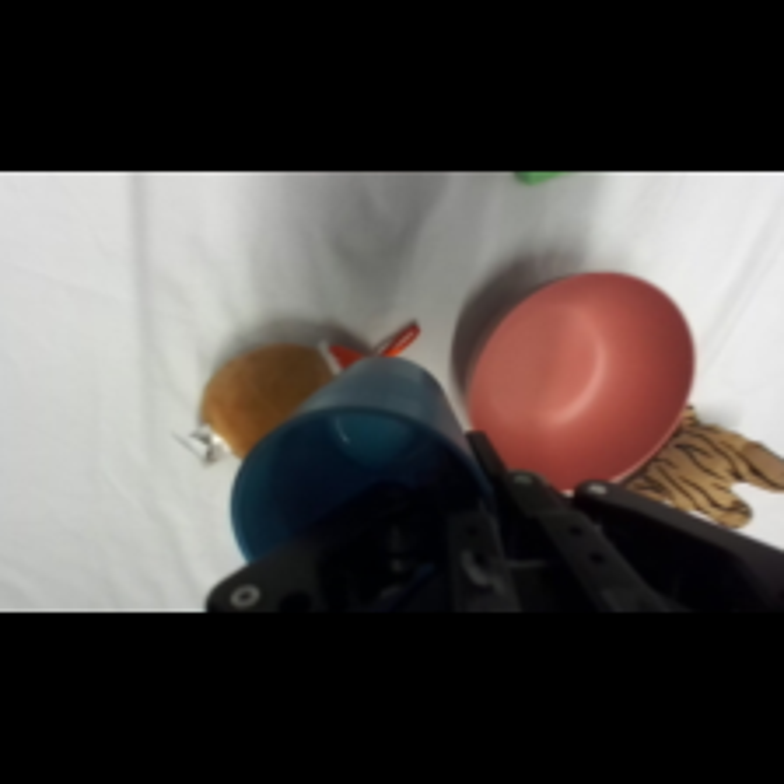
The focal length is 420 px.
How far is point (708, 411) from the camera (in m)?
0.41
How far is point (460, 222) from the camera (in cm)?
32.2
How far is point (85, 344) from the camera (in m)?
0.33
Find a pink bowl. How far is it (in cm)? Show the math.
Pixel: (589, 376)
Endpoints: (515, 310), (653, 449)
Span in pixels = sqrt((653 - 515)^2 + (449 - 310)^2) = 196 px
Real span: about 16.4 cm
Depth = focal length * real span / span in pixels = 420 * 16.4 / 196 = 35.1 cm
